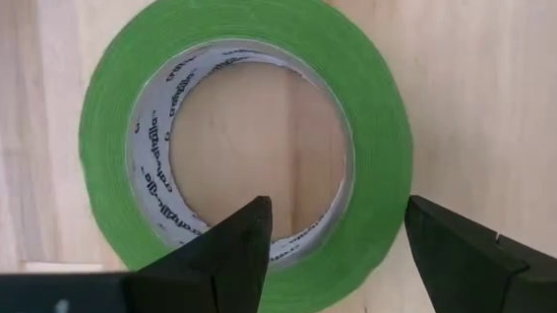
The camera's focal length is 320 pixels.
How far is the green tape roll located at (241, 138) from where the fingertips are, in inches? Approx. 2.0in
